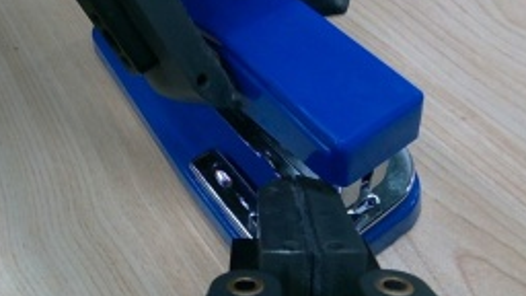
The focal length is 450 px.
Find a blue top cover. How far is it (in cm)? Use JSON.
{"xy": [331, 101], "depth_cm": 8.8}
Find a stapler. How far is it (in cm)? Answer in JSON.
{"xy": [212, 40], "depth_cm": 10.3}
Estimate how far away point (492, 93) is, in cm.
15.7
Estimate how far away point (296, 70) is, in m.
0.093
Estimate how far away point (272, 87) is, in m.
0.092
